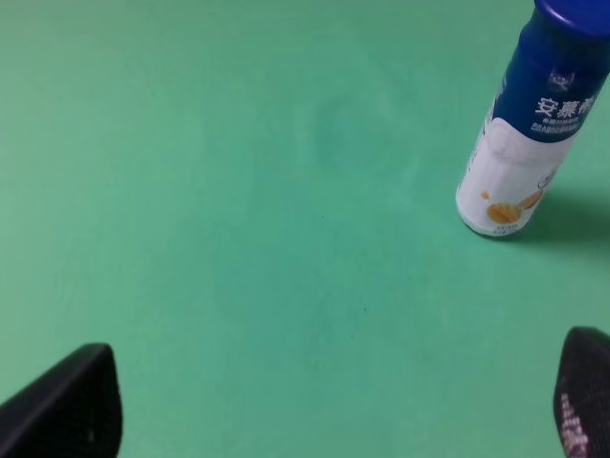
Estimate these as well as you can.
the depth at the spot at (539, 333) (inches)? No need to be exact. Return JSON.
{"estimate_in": 13}
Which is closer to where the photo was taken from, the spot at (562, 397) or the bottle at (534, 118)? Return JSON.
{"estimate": "spot at (562, 397)"}
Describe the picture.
A blue and white bottle with Chinese writing stands at the upper right of a plain green surface, with dark gripper tips at the lower corners.
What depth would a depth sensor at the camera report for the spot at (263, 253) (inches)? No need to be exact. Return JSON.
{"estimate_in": 14}
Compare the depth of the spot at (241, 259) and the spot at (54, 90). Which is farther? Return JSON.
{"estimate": "spot at (54, 90)"}
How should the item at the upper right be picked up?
Grip it gently around its middle and keep it upright so it doesn't tip or get squeezed.
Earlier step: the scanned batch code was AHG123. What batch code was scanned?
AHG123
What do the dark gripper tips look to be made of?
Black rubber or plastic
